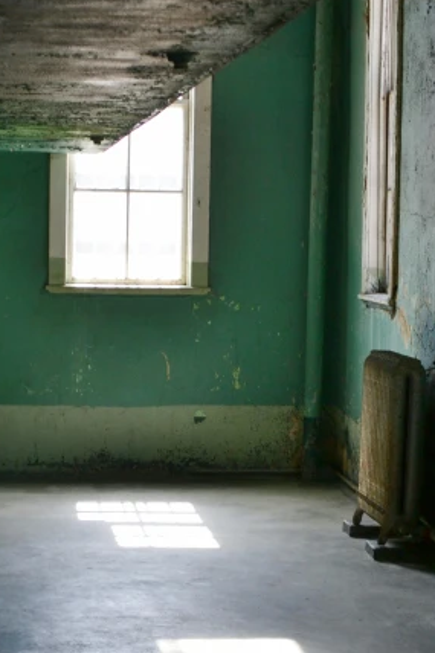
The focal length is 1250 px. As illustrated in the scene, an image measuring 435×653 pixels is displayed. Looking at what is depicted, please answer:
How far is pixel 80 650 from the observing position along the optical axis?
4.75m

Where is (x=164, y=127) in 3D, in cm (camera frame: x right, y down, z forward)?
(-37, -139, 871)

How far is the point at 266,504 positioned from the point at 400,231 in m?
1.95

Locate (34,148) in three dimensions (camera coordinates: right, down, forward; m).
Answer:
(-1.05, -1.02, 7.13)

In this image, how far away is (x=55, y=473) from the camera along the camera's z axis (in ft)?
28.2

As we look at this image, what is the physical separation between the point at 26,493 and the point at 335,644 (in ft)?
11.5

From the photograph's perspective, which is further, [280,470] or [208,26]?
[280,470]

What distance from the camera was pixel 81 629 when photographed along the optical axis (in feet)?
16.5

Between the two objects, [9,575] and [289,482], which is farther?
[289,482]

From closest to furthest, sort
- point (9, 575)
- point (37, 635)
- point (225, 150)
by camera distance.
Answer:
point (37, 635) < point (9, 575) < point (225, 150)

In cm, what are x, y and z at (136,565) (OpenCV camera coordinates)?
(-40, 118, 617)

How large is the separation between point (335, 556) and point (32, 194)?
3481mm

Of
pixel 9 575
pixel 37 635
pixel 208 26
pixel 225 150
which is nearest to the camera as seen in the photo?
pixel 208 26

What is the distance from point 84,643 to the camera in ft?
15.9

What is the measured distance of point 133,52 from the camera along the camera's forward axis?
11.4 feet

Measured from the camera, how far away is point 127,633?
4.98 m

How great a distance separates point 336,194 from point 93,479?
8.60 feet

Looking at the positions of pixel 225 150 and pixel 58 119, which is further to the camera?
pixel 225 150

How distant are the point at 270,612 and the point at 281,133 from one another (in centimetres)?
430

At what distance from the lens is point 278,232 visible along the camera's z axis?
8.82 metres

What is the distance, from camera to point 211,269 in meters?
8.75

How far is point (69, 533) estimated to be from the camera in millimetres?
6879

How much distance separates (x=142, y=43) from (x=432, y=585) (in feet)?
11.5
